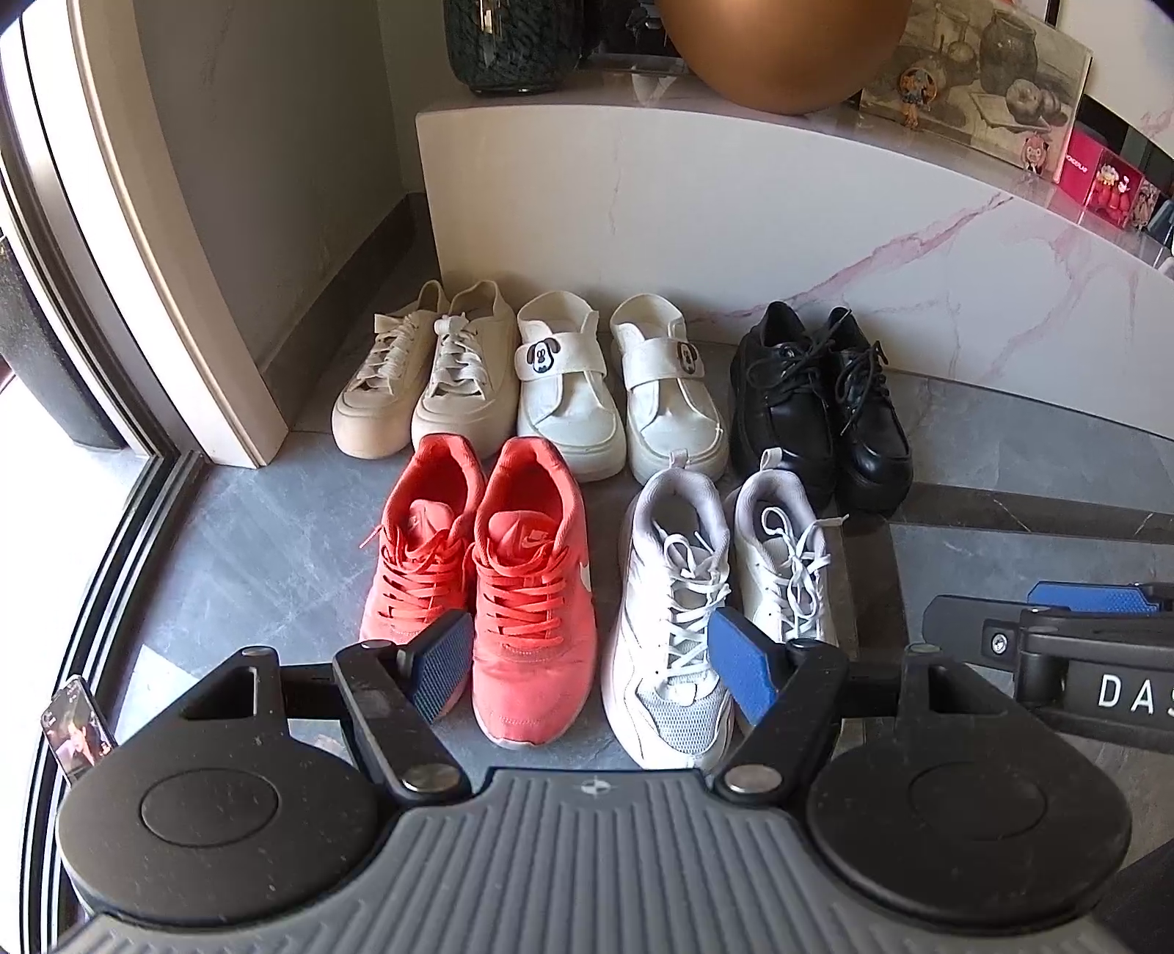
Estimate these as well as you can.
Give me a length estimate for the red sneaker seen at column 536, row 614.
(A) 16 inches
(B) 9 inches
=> (B) 9 inches
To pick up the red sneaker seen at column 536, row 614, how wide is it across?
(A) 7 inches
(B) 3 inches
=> (B) 3 inches
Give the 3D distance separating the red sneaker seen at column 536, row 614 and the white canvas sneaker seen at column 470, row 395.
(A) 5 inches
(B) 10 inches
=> (B) 10 inches
